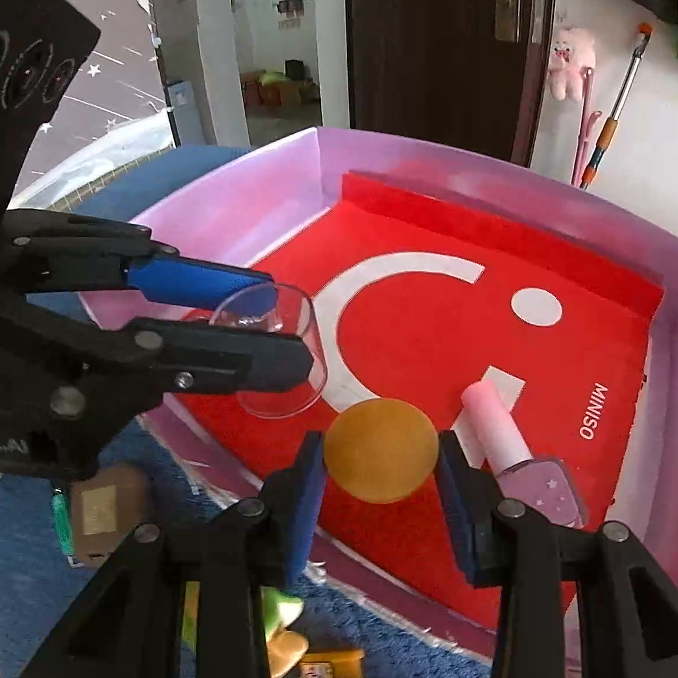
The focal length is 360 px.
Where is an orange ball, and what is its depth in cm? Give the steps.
Location: (379, 446)
Edges: (345, 491), (415, 407)
Size in pixels = √((415 - 345)² + (491 - 407)²) = 109 px
Actual size ≈ 3.6 cm
Distance = focal length · actual size / size in pixels = 360 · 3.6 / 109 = 11.9 cm
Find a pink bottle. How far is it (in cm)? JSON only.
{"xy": [526, 478], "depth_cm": 12.2}
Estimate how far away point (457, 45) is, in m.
0.61
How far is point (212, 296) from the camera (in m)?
0.13
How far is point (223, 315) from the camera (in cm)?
12.2
